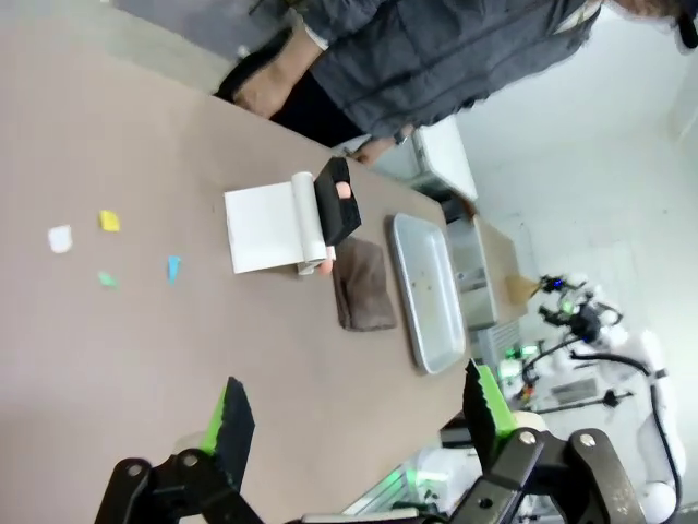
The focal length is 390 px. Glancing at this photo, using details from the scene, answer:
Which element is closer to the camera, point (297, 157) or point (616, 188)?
point (297, 157)

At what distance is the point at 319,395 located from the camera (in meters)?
0.533

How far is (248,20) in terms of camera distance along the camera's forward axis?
1.872 meters

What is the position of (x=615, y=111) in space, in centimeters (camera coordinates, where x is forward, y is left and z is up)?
(292.2, -246.0, 161.7)

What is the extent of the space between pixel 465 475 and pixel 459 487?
44 millimetres

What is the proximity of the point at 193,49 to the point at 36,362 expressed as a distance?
177.9 cm

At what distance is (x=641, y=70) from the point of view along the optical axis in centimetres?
221.8

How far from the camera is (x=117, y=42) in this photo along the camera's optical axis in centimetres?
113.8

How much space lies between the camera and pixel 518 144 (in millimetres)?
3769

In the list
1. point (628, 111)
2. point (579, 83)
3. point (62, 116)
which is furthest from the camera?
point (628, 111)

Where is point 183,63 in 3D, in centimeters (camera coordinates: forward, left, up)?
(144.7, 76.7, 97.0)

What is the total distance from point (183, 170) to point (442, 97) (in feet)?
1.816

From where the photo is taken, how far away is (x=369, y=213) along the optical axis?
78.7 centimetres

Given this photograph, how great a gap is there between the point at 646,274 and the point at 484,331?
2508 millimetres

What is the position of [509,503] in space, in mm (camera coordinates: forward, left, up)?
(73, -34, -49)

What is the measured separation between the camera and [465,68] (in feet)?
2.167

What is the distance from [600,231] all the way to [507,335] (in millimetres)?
2061

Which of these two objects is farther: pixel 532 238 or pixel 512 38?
pixel 532 238

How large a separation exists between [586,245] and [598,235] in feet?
0.556

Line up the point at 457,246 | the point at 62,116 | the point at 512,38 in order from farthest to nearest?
the point at 457,246
the point at 512,38
the point at 62,116

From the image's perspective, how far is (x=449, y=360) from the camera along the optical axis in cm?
92.5

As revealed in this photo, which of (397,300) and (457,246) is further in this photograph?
(457,246)

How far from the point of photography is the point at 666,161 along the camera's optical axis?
10.010 ft
